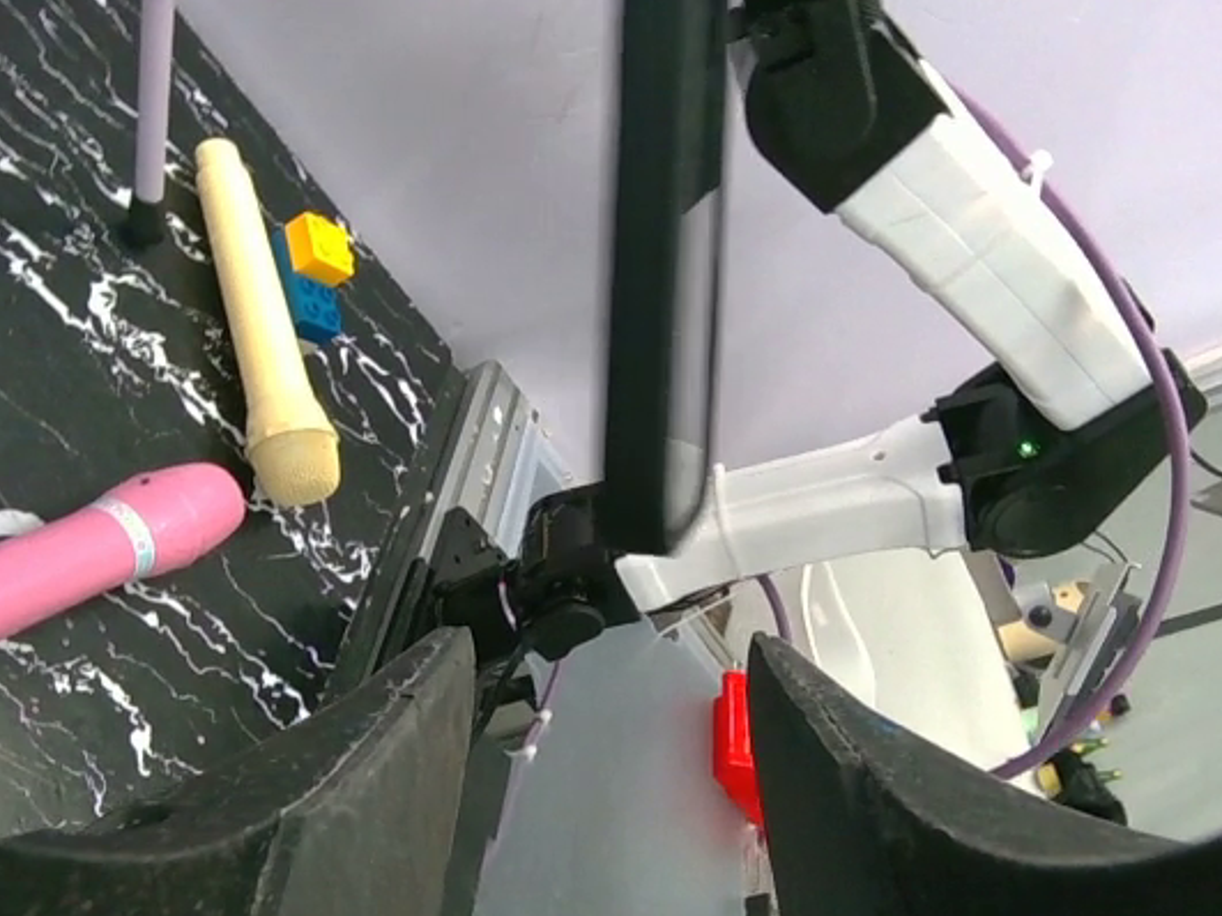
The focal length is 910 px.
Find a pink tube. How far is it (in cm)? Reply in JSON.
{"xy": [157, 521], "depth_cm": 38.6}
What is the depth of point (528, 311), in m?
0.770
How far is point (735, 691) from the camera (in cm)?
96.4
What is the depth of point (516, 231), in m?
0.718
